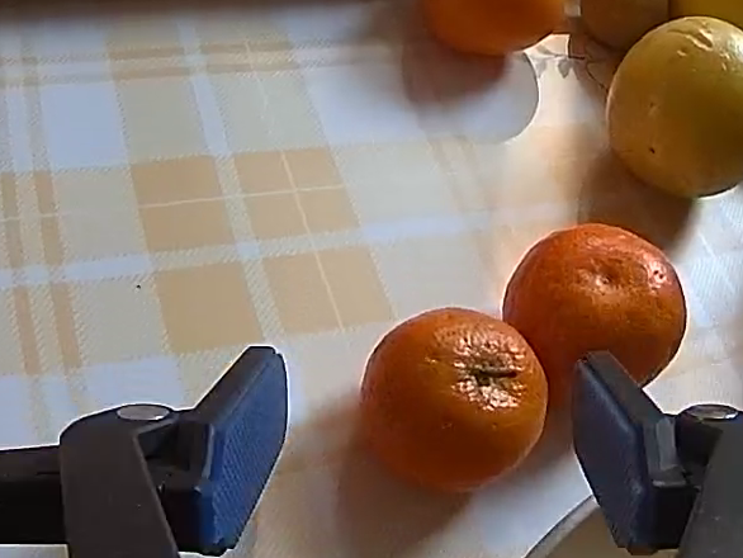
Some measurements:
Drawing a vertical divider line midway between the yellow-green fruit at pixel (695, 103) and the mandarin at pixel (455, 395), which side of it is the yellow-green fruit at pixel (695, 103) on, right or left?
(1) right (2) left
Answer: (1)
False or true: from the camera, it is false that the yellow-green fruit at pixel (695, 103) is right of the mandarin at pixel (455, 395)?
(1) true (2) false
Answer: (2)
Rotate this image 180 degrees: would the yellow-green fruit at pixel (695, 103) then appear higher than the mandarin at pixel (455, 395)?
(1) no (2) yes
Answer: (1)
